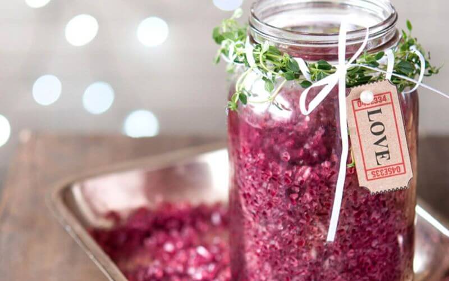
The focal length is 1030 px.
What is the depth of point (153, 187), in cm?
68.8
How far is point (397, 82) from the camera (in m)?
0.495
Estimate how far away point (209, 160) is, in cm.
69.1
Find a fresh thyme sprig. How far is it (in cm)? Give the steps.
Location: (316, 69)
Edge pixels: (215, 59), (438, 68)
Size in pixels = sqrt((438 - 215)**2 + (68 - 59)**2) = 223 px
Actual size ~ 10.7 cm
Distance from the camera = focal length * actual size / size in pixels = 1030 * 10.7 / 223 = 49.4 cm
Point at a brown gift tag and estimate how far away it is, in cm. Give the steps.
Location: (379, 139)
Edge pixels: (370, 84), (388, 190)
Size in pixels = sqrt((388 - 370)**2 + (190 - 84)**2) = 108 px
Actual size ~ 5.1 cm
Distance from the camera = focal length * actual size / size in pixels = 1030 * 5.1 / 108 = 48.6 cm
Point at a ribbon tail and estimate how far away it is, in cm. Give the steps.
Location: (342, 164)
Edge pixels: (333, 241), (345, 80)
Size in pixels = sqrt((345 - 333)**2 + (241 - 80)**2) = 161 px
Actual size ~ 7.5 cm
Distance from the camera = focal length * actual size / size in pixels = 1030 * 7.5 / 161 = 48.0 cm
